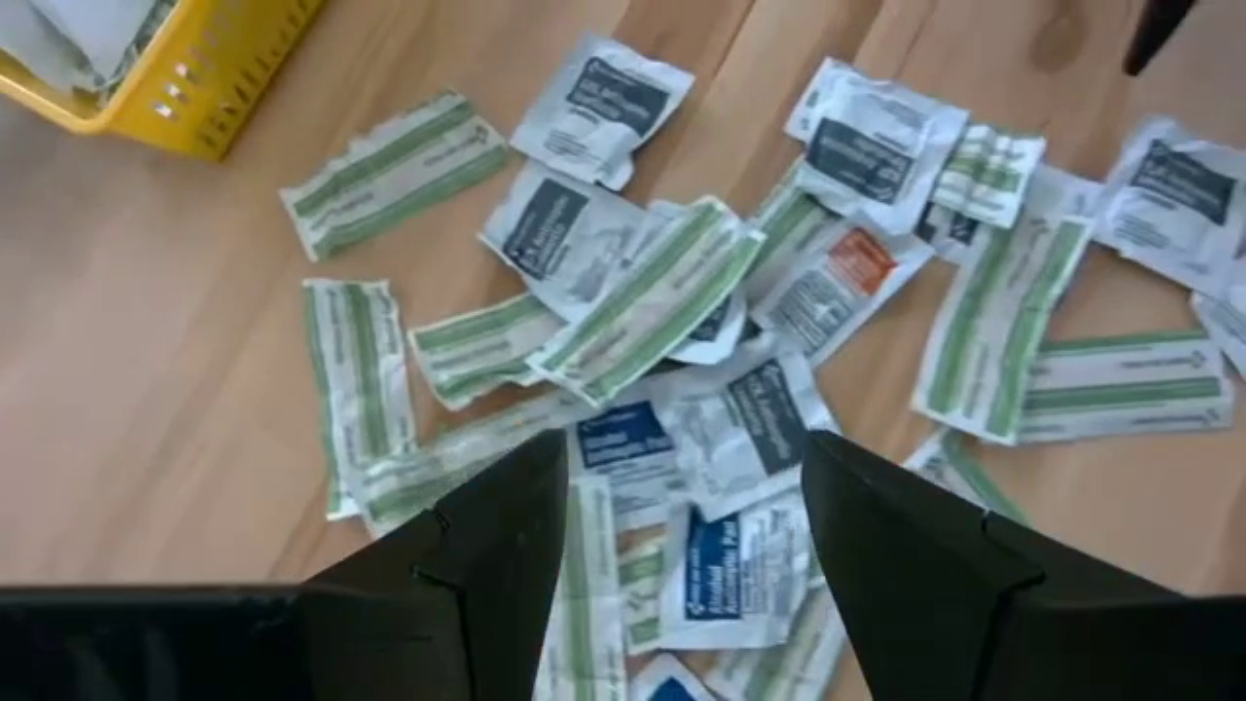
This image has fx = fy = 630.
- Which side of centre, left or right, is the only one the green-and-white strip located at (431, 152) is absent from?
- right
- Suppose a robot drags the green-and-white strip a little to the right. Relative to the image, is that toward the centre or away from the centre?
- toward the centre
